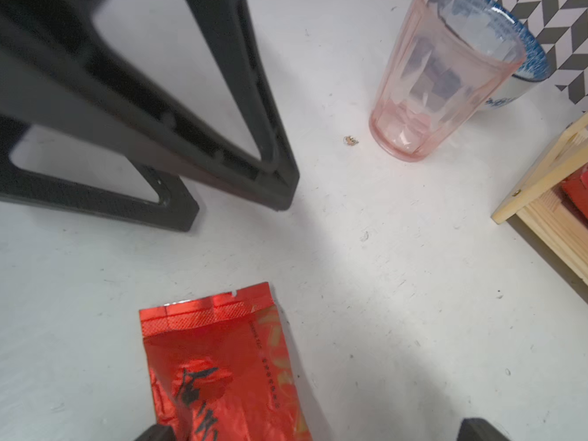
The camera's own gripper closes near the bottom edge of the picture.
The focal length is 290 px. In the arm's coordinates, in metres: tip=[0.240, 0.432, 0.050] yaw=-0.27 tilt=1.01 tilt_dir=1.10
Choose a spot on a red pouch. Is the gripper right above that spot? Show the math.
Red pouch: at (221, 380)
Where the gripper would land: (284, 431)
Offset right in the image ≈ -0.024 m
Offset up in the image ≈ 0.015 m
Image right, in the arm's axes = (cos(yaw), sin(yaw)) = (cos(-0.27), sin(-0.27)) = (0.964, -0.267)
Image up, in the arm's axes = (-sin(yaw), cos(yaw)) = (0.267, 0.964)
Move = offset right × image right + offset up × image up = -0.024 × (0.964, -0.267) + 0.015 × (0.267, 0.964) = (-0.019, 0.021) m
New position = tip + move = (0.240, 0.432) + (-0.019, 0.021) = (0.221, 0.453) m
Distance to move = √((-0.019)² + 0.021²) = 0.028 m
Lined up (within 0.02 m)? 0.028 ≥ 0.02, so no
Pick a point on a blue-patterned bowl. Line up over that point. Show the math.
Blue-patterned bowl: at (536, 70)
Where the gripper would land: (284, 431)
Offset right in the image ≈ 0.197 m
Offset up in the image ≈ 0.249 m
Image right, in the arm's axes = (cos(yaw), sin(yaw)) = (cos(-0.27), sin(-0.27)) = (0.964, -0.267)
Image up, in the arm's axes = (-sin(yaw), cos(yaw)) = (0.267, 0.964)
Move = offset right × image right + offset up × image up = 0.197 × (0.964, -0.267) + 0.249 × (0.267, 0.964) = (0.256, 0.187) m
New position = tip + move = (0.240, 0.432) + (0.256, 0.187) = (0.496, 0.619) m
Distance to move = √(0.256² + 0.187²) = 0.317 m
Already lined up (within 0.02 m)? 0.317 ≥ 0.02, so no
